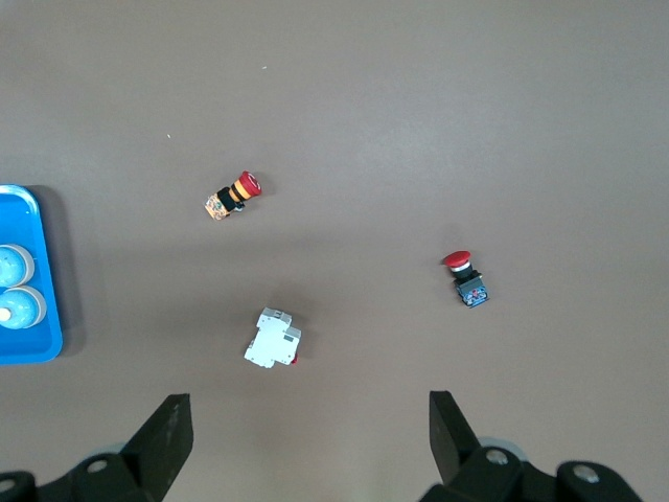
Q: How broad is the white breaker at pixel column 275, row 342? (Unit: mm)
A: Around 60 mm, I'd say.
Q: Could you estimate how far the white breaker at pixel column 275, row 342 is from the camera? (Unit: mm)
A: Roughly 586 mm from the viewpoint.
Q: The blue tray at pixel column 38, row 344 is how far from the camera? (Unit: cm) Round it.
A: 61 cm or so.
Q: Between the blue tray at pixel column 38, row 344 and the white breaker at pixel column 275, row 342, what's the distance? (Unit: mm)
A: It's about 370 mm.
